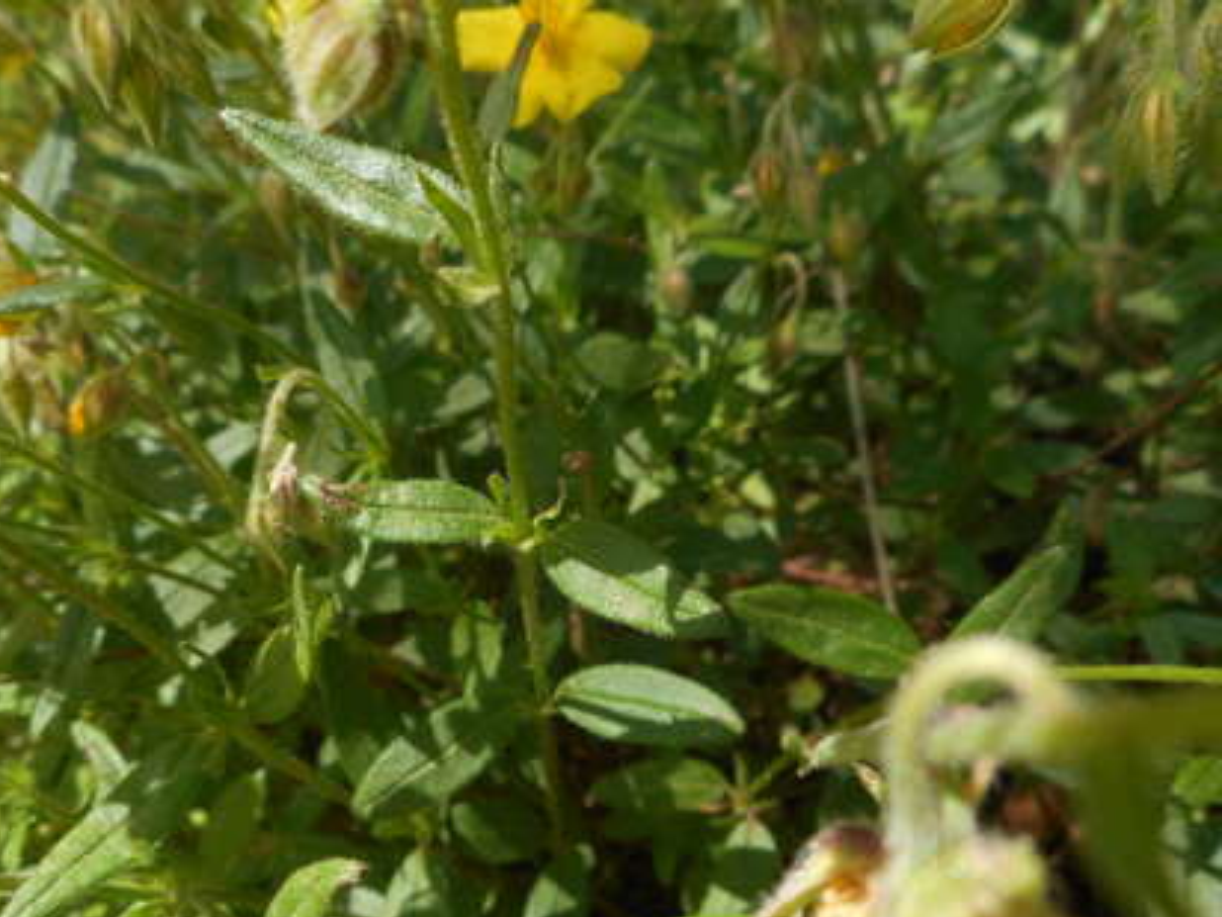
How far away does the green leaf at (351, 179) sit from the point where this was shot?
roughly 14.2 centimetres
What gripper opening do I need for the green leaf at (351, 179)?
roughly 0.6 centimetres
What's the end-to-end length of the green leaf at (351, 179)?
roughly 1.9 centimetres
